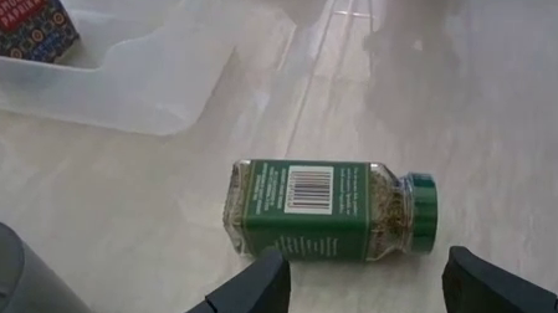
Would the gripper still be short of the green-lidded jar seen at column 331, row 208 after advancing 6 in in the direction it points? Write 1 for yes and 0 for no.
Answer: 0
